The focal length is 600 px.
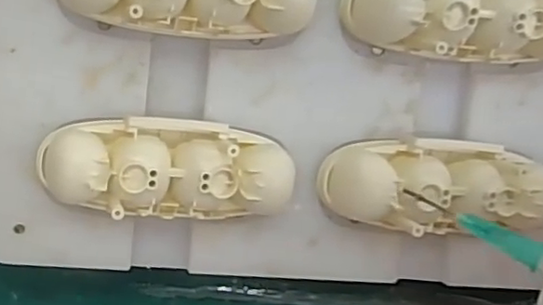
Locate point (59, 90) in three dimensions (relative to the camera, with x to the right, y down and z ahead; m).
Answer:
(-0.052, -0.015, 0.143)

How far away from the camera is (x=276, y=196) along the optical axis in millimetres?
155

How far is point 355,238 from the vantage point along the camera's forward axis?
178 mm

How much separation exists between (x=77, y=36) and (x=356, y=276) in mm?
100

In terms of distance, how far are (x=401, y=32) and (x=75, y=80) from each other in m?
0.081

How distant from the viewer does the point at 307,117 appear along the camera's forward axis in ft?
0.548

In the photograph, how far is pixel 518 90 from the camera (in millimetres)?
185

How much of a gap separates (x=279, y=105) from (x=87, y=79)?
2.01 inches

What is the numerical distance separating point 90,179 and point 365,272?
8.4 centimetres

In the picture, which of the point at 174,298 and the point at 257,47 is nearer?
the point at 257,47

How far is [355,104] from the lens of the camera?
170 mm

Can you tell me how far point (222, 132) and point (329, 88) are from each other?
0.110 feet

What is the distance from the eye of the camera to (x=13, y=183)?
0.472 feet

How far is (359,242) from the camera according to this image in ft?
0.586

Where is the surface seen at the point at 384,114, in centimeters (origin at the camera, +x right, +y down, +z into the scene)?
(2.9, -1.1, 17.4)

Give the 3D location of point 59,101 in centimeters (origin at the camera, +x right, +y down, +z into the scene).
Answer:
(-5.2, -1.2, 14.3)

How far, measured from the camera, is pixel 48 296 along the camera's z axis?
16.9 centimetres

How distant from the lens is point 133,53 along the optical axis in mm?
149
